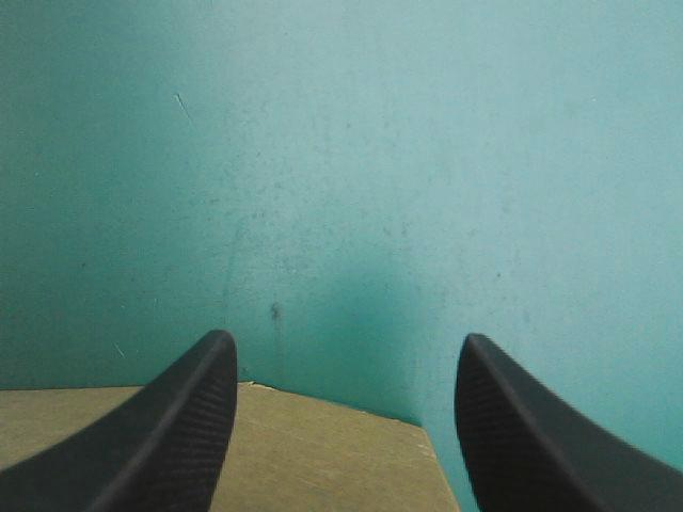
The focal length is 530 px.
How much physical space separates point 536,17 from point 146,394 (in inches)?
12.50

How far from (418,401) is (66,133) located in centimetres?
26.8

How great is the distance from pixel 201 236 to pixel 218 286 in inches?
1.27

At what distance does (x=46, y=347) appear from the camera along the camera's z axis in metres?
0.319

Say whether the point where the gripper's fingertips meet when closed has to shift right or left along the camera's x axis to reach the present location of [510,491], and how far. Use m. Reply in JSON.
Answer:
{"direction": "right", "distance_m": 0.027}

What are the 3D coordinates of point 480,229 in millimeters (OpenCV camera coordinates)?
(83, -1, 313)

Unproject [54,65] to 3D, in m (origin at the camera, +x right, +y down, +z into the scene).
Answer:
(-0.178, -0.104, 0.333)

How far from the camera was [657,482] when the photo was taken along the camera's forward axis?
2.61 inches

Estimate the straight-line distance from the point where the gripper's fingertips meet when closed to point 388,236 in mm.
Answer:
197

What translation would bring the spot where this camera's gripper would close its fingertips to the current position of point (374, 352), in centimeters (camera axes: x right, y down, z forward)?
(1.8, 3.9, 18.8)

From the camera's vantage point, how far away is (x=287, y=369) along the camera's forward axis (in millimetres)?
312

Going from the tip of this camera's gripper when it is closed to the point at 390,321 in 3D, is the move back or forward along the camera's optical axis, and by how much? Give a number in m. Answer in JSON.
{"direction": "forward", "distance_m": 0.189}

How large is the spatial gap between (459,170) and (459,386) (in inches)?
8.49

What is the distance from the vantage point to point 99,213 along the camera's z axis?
324 mm

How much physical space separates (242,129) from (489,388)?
0.849ft

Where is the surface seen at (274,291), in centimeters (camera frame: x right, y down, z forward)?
(-3.9, 3.6, 31.6)

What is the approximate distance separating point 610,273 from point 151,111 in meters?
0.291

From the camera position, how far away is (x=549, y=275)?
0.309 meters

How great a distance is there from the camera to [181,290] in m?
0.318

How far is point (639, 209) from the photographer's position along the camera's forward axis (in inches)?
12.18

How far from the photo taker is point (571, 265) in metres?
0.309

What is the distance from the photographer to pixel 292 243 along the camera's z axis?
0.317 meters
